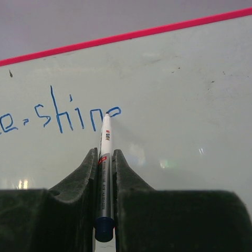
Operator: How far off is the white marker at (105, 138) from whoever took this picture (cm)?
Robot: 15.7cm
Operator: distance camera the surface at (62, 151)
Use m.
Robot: 0.209m
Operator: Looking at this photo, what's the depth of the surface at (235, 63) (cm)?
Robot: 16.7cm
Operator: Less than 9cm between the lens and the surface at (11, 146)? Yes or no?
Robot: no
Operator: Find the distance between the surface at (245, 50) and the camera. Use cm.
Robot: 16.4cm
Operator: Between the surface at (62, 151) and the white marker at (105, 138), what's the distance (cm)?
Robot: 7.4cm
